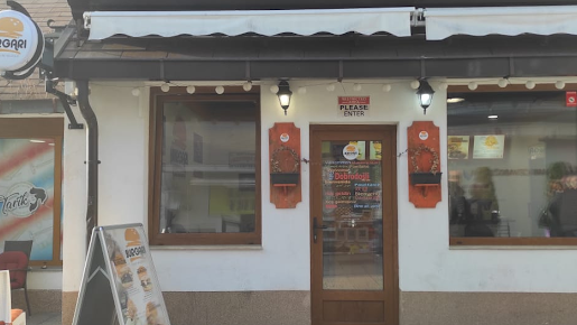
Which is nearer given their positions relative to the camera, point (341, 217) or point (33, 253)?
point (341, 217)

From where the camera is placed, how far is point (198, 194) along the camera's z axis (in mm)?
5527

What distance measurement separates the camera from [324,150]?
5.51 m

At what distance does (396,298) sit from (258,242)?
1.75m

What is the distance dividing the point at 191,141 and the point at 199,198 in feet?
2.34

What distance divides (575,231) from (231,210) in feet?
13.3

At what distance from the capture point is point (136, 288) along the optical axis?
4411 millimetres

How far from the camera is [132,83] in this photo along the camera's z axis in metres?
5.21

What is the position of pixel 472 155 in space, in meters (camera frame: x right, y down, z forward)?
(2.22, -0.09, 5.53)

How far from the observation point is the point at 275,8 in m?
4.97

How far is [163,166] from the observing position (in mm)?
5468

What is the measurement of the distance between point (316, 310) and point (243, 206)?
1.51 meters

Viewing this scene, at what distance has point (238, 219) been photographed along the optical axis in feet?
17.8

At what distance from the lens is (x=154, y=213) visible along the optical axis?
533 cm

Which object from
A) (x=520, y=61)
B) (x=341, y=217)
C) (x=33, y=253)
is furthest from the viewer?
(x=33, y=253)

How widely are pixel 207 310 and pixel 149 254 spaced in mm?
945

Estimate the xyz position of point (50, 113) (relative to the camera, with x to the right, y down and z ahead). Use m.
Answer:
(-3.55, -0.73, 6.76)

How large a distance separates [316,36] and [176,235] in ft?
9.08

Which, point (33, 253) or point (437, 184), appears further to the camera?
point (33, 253)

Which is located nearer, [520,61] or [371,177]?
[520,61]

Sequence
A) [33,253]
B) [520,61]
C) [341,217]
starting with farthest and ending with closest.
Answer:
[33,253], [341,217], [520,61]

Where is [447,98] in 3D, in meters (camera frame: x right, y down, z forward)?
(1.88, -0.76, 5.41)

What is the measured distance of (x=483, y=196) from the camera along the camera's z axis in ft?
18.1
